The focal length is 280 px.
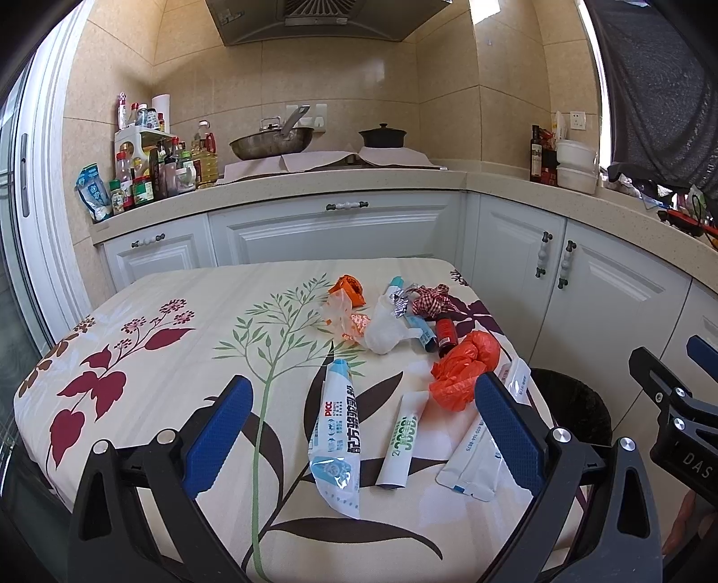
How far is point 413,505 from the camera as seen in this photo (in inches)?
5.59

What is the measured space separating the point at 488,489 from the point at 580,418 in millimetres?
443

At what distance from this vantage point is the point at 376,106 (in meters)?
1.088

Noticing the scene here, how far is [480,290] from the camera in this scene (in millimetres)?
869

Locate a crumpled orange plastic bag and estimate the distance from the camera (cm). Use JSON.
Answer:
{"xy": [465, 365], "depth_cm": 21.2}

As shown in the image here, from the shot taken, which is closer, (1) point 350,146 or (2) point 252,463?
(2) point 252,463

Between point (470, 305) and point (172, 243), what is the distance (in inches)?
29.62

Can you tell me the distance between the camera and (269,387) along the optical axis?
246 mm

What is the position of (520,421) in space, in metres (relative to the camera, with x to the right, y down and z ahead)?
(0.053, 0.040, 0.075)

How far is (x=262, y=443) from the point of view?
18.8 cm

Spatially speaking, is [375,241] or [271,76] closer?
[375,241]

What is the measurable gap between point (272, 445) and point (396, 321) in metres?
0.163

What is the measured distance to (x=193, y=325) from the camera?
0.344 meters

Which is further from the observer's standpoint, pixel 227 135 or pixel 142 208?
pixel 227 135

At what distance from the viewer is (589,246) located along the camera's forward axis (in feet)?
1.435

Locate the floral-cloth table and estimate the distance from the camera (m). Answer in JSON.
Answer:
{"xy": [148, 354], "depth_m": 0.280}

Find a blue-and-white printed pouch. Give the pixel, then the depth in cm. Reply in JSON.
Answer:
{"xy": [338, 437], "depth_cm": 17.6}

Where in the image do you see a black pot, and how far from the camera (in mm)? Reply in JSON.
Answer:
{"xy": [383, 137], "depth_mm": 908}

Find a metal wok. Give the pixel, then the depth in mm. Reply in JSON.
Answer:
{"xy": [272, 142], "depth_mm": 757}

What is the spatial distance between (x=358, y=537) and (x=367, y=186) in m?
0.755

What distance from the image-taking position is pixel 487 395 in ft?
0.330

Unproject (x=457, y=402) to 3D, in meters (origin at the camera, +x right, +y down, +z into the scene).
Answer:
(0.072, 0.077, 0.189)
